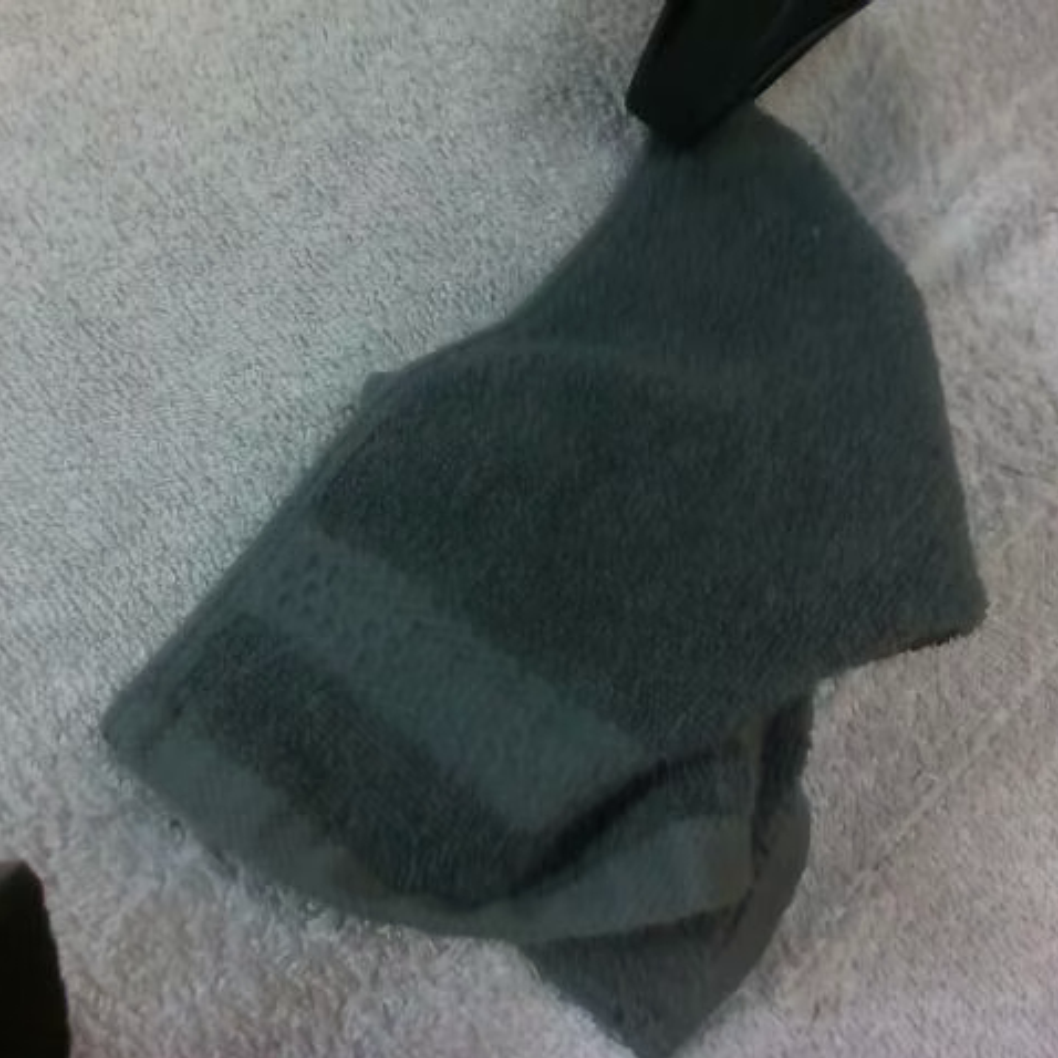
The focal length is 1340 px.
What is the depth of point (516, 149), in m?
0.36
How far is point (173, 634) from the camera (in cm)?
30.9
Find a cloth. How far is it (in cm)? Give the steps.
Pixel: (479, 698)
Edge pixels: (374, 386), (804, 733)
Span in the image = sqrt((804 - 374)**2 + (733 - 386)**2) = 553 px
Physical span ~ 13.4 cm
Distance = focal length * physical span / span in the image = 1340 * 13.4 / 553 = 32.5 cm
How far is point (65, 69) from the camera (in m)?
0.34
